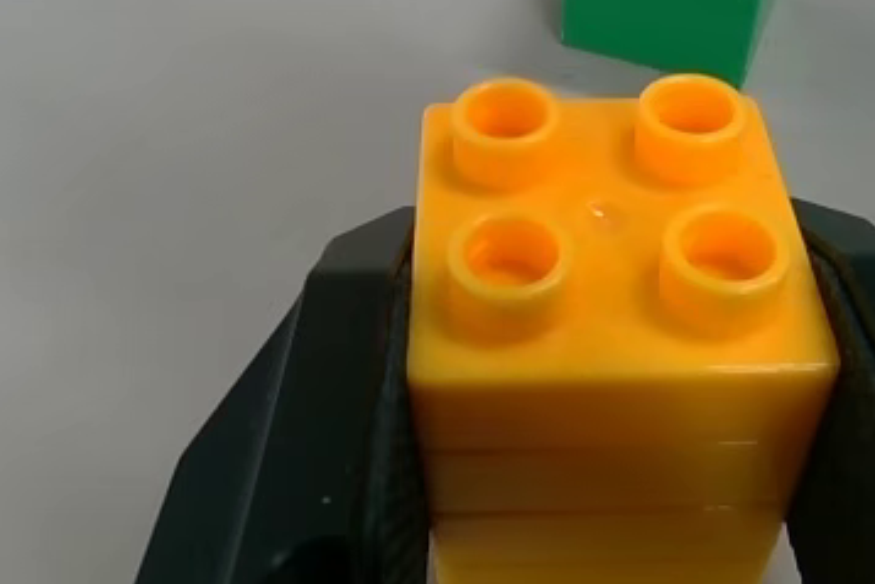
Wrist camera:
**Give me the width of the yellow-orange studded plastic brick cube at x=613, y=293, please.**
1.3 inches

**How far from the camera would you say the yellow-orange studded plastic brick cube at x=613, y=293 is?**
3.0 inches

